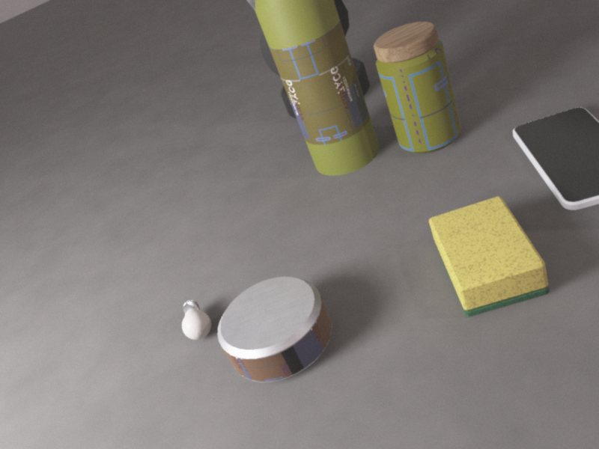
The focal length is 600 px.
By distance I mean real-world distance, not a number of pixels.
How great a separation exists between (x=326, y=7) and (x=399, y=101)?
4.56 inches

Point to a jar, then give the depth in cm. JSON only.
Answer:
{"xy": [418, 87], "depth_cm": 58.0}

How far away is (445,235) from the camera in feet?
1.523

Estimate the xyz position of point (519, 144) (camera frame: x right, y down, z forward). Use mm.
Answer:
(213, -77, 579)

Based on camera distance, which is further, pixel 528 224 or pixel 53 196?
pixel 53 196

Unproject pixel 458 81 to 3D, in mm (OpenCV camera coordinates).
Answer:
(197, -177, 738)

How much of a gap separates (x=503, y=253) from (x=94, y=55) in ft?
4.875

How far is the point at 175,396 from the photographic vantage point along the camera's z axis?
467mm

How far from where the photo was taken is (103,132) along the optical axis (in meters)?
1.065

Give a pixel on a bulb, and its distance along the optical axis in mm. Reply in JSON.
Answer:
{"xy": [195, 321], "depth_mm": 499}

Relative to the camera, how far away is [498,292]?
1.367 ft

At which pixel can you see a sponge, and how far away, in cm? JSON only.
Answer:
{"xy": [488, 257], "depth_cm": 42.9}

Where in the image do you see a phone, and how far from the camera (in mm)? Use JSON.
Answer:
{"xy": [565, 155], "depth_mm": 529}

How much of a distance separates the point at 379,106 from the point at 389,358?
0.415 m

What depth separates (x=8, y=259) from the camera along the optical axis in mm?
776

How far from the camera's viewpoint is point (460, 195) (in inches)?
21.60

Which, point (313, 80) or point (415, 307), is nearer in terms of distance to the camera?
point (415, 307)

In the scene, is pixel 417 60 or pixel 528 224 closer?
pixel 528 224

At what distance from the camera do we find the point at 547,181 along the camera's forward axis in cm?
51.1

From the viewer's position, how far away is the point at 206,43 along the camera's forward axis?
1.321m

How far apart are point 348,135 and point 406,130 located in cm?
6.1
